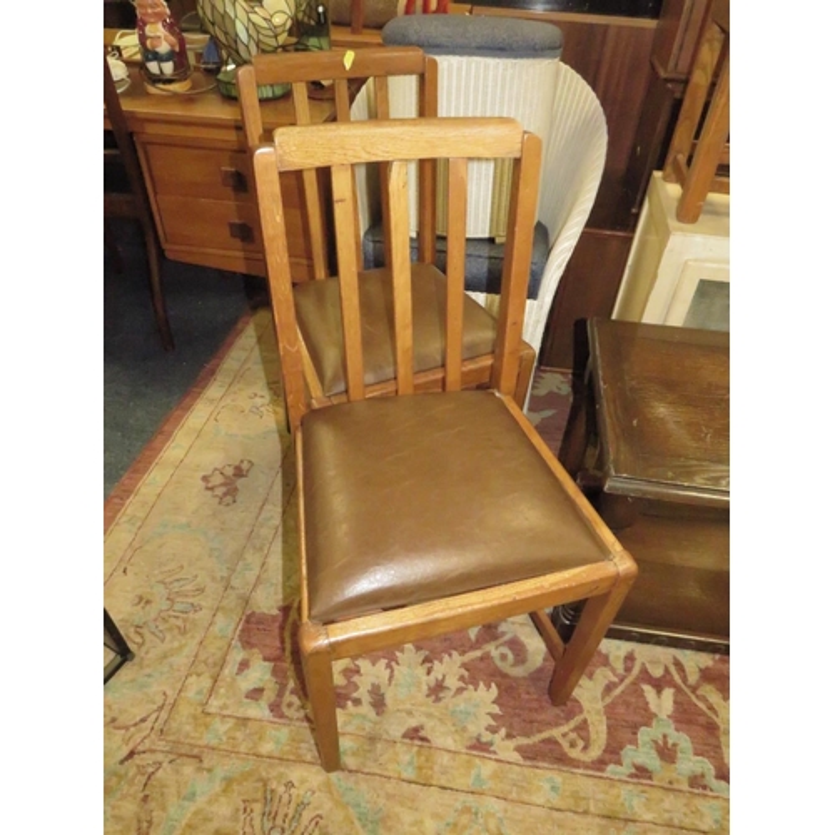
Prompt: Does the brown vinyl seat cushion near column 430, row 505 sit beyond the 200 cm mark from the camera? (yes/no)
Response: No.

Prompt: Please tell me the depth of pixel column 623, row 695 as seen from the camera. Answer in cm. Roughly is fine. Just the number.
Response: 139

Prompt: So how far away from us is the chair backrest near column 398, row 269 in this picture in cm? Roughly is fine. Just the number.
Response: 116

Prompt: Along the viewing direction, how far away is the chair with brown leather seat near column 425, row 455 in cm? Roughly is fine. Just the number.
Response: 115

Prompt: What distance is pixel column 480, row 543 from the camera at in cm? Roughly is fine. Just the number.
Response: 105

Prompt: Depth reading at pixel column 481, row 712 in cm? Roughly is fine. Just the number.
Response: 136

